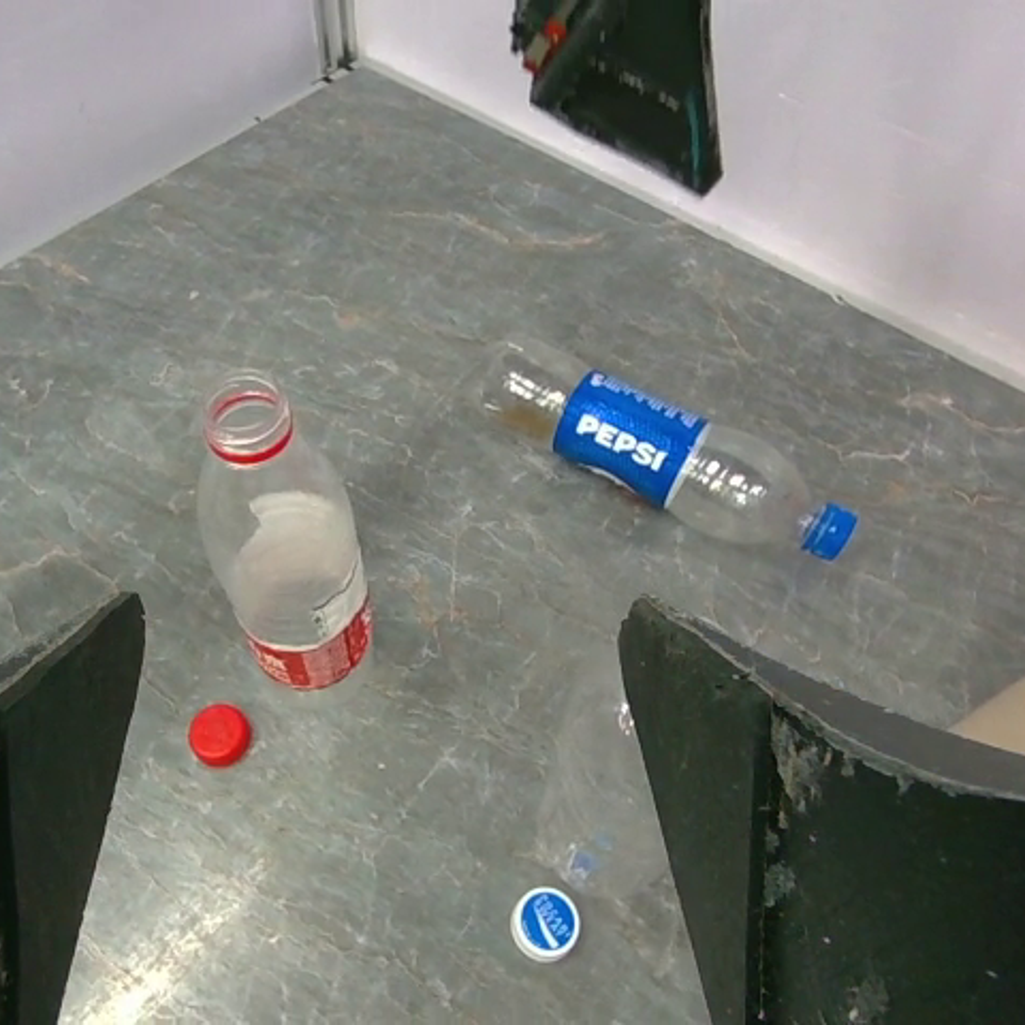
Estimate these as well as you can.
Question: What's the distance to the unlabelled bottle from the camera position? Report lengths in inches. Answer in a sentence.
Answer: The camera is separated from the unlabelled bottle by 16.9 inches.

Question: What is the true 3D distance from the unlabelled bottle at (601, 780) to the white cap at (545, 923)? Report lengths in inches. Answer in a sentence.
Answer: The unlabelled bottle and the white cap sit about 3.1 inches from each other.

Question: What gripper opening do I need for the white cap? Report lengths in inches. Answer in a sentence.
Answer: The real width of the white cap is roughly 1.2 inches.

